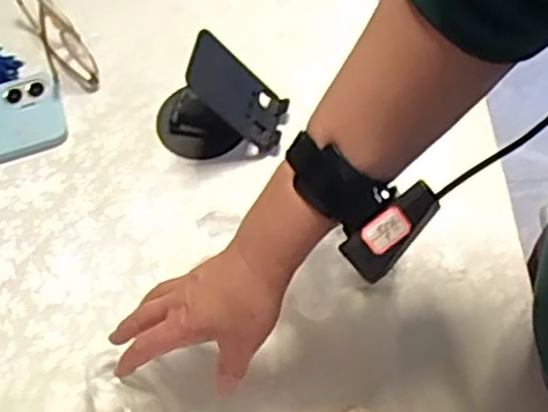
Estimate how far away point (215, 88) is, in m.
0.618
